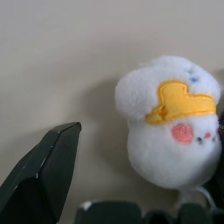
Operator: What's the length of the vector from the small white plush toy at [173, 123] to the surface at [163, 148] in meters? Return JSON.
Robot: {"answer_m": 0.012}
Operator: Between the surface at [212, 148] and the surface at [57, 200], how far is it in meters? Return JSON.
Robot: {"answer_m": 0.068}
Operator: Now find how far the surface at [57, 192] is from the surface at [181, 81]. In meters, please. Return JSON.
Robot: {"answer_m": 0.069}
